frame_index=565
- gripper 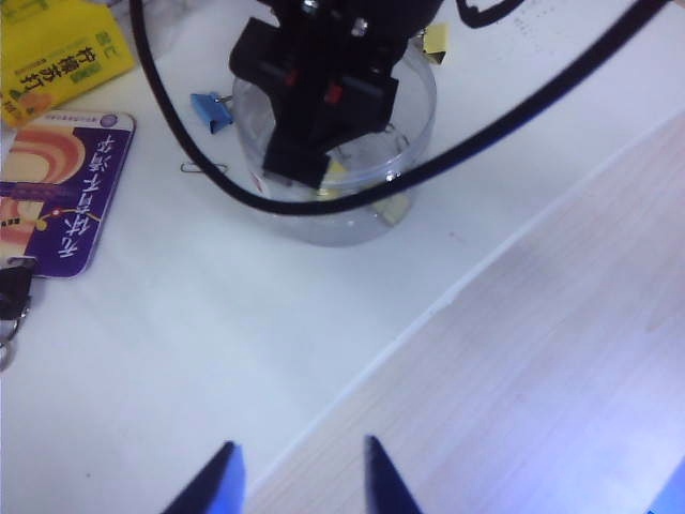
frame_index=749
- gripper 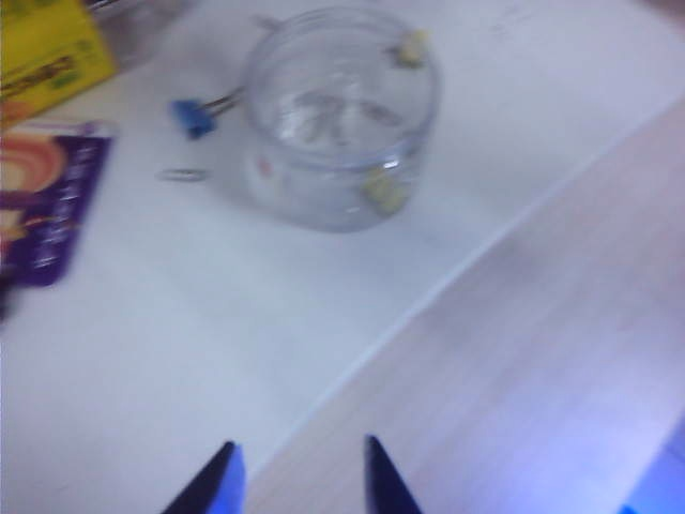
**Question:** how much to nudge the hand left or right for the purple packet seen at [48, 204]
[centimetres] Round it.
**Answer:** Left 16 centimeters.

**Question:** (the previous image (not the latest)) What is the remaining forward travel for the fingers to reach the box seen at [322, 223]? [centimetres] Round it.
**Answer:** About 18 centimeters.

